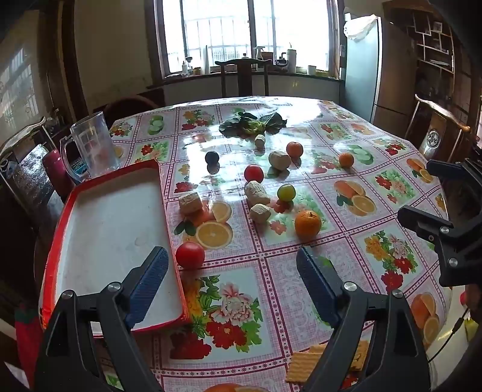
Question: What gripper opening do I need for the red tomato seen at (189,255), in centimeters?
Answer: ~3.2 centimeters

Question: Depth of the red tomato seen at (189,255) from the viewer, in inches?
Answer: ~7.4 inches

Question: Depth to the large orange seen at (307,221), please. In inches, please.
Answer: ~8.2 inches

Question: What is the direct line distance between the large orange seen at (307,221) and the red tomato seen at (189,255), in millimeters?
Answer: ~140 millimeters

